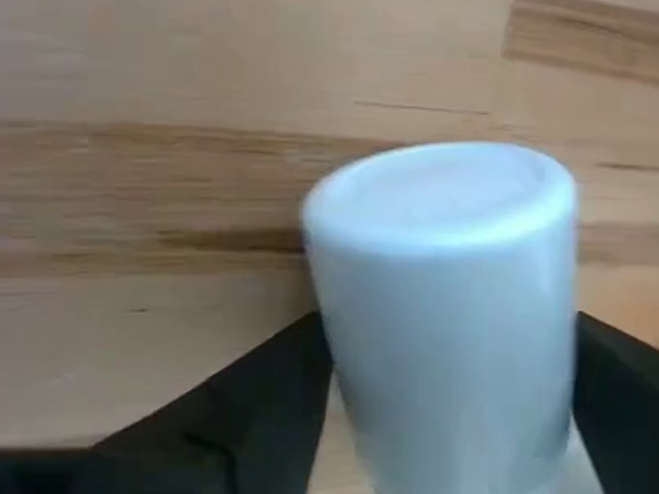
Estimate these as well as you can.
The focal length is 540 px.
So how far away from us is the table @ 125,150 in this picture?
10.3 centimeters
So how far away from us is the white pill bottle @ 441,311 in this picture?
7.9 centimeters
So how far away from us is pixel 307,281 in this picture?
12.2 centimeters
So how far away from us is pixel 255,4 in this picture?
9.7 centimeters
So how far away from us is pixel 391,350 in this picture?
8.5 centimeters
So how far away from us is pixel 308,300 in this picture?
12.4 centimeters
